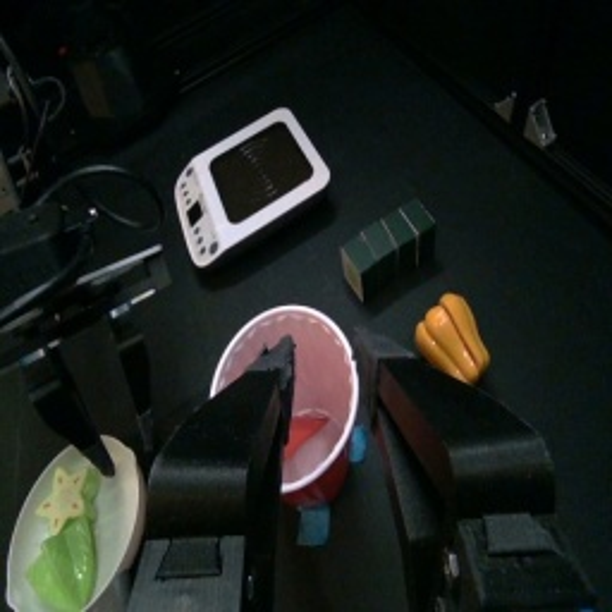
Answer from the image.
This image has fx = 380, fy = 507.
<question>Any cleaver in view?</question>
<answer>No</answer>
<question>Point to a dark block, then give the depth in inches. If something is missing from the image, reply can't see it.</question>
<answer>(390, 247), 14.8 inches</answer>
